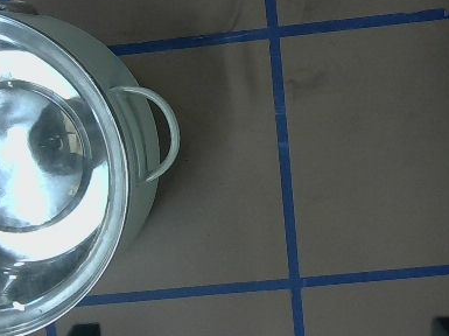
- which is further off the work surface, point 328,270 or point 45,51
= point 45,51
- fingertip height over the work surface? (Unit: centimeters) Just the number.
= 34.0
